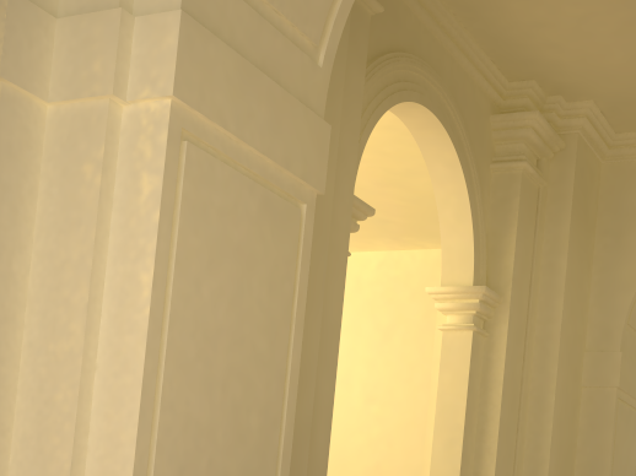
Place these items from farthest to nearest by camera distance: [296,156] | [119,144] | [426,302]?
[426,302] > [296,156] > [119,144]

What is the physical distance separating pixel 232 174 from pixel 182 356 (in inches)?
41.7

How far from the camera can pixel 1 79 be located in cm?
558

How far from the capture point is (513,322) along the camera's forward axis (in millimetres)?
11729

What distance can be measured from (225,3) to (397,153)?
9247 mm

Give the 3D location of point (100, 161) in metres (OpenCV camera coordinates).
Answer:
(-1.06, -0.35, 5.57)

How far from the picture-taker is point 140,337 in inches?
208

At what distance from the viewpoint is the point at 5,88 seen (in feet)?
18.4

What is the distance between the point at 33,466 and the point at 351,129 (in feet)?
14.1

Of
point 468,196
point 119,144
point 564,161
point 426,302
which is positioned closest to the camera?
point 119,144

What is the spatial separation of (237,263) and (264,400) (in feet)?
2.59

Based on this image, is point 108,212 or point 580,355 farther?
point 580,355

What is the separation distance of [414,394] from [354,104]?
35.4 feet

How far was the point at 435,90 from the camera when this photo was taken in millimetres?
10824

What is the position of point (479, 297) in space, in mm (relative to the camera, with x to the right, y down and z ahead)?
(1684, 602, 11344)

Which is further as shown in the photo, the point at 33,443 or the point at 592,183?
the point at 592,183

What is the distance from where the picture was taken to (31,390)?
17.8 ft

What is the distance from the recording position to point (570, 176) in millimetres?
12564

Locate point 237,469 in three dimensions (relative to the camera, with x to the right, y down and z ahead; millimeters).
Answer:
(-450, 1246, 5828)

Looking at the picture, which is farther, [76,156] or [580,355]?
[580,355]

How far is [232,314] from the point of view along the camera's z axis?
5890 millimetres

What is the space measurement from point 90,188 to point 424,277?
14.2m

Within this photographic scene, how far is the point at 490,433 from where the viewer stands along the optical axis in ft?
37.1
